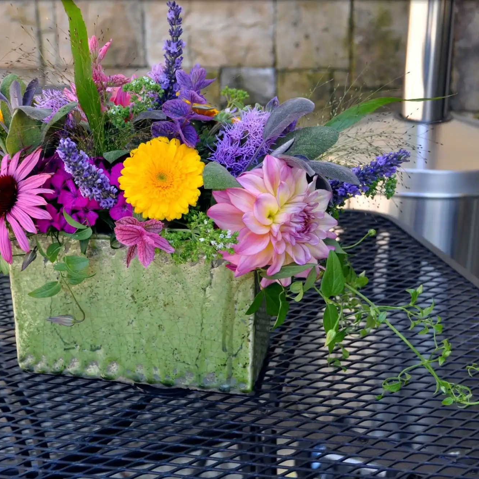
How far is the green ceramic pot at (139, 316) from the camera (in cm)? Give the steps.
Endpoints: (12, 296), (270, 327)
Actual size: about 31.0 cm
Apparent size = sqrt((270 - 12)^2 + (327 - 296)^2) = 260 px
Focal length: about 600 px
Depth = focal length * actual size / apparent size = 600 * 31.0 / 260 = 71.5 cm
